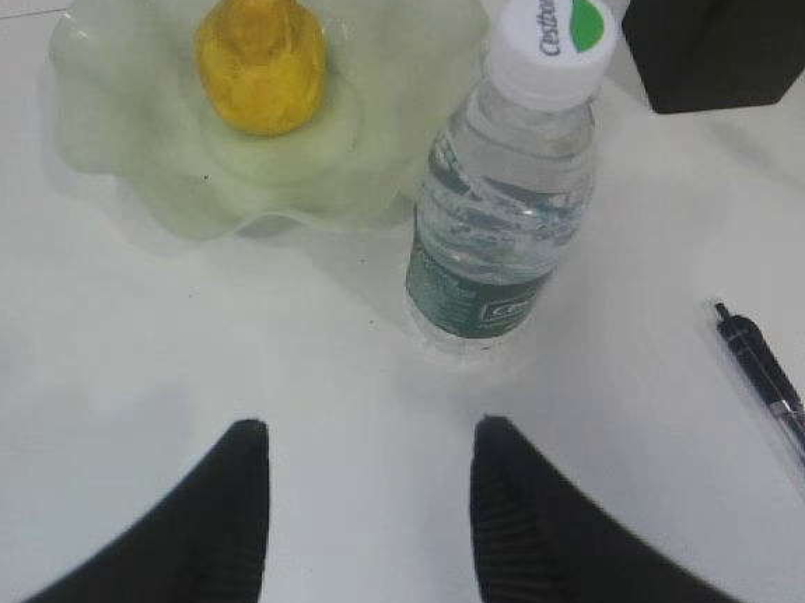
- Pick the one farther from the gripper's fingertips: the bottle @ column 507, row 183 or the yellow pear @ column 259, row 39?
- The yellow pear
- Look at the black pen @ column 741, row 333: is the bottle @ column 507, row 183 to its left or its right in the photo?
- Left
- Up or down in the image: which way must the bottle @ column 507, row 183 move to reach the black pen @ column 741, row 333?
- Down
